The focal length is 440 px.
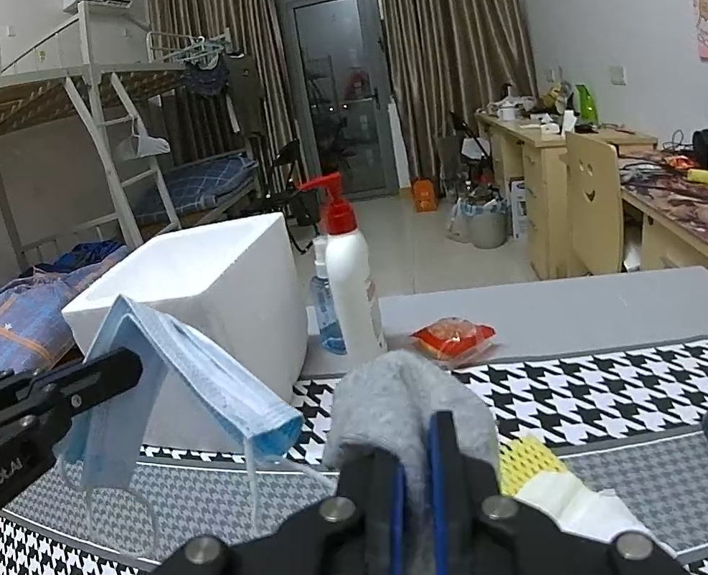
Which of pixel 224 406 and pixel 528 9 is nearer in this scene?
pixel 224 406

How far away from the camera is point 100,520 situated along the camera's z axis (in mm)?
310

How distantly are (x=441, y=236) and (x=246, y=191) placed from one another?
1.69 meters

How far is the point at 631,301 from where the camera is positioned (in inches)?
17.82

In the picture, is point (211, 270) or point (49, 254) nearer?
point (211, 270)

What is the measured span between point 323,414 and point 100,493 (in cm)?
24.3

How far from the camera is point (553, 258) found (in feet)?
5.87

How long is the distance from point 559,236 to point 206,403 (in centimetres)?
185.3

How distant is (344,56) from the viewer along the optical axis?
3.57m

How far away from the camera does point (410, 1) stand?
3.13m

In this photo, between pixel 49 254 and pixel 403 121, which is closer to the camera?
pixel 49 254

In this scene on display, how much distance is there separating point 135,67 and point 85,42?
1.605 feet

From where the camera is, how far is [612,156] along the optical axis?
86.2 centimetres

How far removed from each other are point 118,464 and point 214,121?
13.397ft

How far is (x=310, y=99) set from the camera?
378.1cm

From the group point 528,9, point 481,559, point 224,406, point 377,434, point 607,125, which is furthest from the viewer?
point 528,9

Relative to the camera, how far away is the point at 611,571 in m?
0.05

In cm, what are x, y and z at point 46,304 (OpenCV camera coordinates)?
(-107.5, 4.1, 125.5)

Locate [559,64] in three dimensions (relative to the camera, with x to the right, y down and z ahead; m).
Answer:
(1.378, -1.599, 2.552)

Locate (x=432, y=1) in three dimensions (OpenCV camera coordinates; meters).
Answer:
(0.571, -2.413, 3.091)

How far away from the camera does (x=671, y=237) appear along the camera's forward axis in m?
0.71

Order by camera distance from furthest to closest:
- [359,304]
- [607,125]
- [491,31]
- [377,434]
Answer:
[491,31], [607,125], [359,304], [377,434]

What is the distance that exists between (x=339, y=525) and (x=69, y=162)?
3404mm
